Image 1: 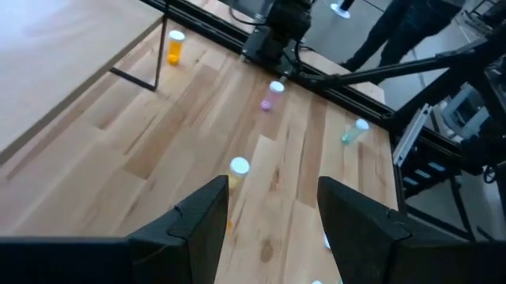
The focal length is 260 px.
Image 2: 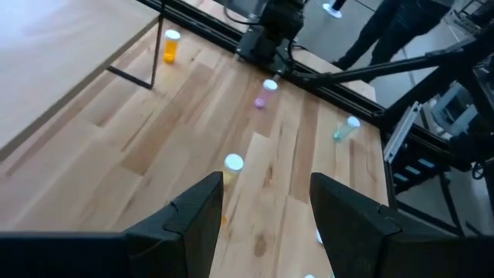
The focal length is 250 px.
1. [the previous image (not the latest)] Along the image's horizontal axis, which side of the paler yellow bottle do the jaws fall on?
right
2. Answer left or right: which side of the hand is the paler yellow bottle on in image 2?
left
